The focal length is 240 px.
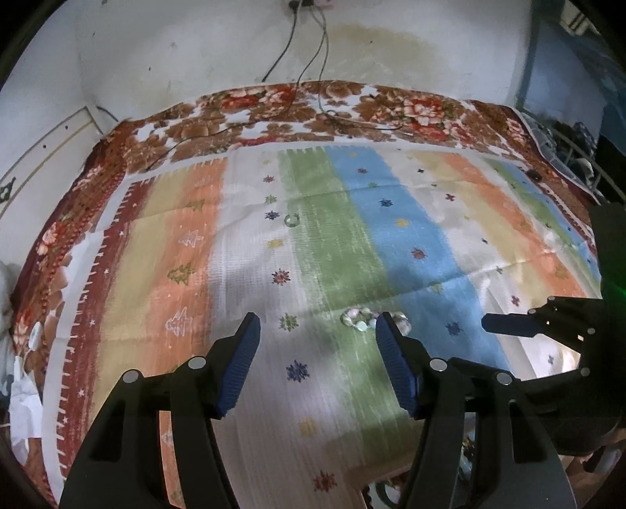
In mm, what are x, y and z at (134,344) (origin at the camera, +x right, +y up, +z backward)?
(-224, -105, -217)

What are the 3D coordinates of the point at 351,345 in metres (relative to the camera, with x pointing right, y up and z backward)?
(0.037, -0.091, -0.240)

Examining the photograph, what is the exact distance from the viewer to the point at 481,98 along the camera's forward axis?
806 mm

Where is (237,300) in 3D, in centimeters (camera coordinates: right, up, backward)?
(-9.4, -4.9, -26.9)

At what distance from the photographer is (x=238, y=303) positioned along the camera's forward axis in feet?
0.87

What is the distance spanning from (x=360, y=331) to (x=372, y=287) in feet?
0.20

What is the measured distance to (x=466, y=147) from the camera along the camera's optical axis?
632 millimetres

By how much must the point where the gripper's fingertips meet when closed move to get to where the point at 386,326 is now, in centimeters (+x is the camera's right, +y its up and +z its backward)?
(3.3, 0.3, 2.3)

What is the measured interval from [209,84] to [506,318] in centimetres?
107.4

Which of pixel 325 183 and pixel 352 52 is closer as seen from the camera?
pixel 325 183

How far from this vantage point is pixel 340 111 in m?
0.69

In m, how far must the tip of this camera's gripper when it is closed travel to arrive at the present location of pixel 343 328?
0.13

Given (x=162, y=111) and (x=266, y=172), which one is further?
(x=162, y=111)

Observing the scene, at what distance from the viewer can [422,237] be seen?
0.34m

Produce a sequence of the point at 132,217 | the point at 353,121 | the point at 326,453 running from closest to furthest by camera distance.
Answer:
the point at 326,453 → the point at 132,217 → the point at 353,121

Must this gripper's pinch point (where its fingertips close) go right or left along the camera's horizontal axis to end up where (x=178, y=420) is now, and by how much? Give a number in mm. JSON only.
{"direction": "left", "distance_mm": 40}

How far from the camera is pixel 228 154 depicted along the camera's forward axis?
1.653ft

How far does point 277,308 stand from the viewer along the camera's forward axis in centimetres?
26.5

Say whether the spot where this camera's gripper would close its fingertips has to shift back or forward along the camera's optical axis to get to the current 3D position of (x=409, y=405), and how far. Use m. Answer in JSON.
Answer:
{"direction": "back", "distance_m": 0.064}

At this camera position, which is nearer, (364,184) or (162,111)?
(364,184)

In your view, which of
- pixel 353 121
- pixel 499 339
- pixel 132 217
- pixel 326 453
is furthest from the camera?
pixel 353 121

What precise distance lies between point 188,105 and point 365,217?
2.736 feet

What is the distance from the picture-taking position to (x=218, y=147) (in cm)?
53.3

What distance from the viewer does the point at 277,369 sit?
22.0 cm

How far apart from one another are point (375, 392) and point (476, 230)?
12.75 inches

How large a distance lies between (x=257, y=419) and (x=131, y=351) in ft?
0.58

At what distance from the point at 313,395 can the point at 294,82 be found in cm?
97.4
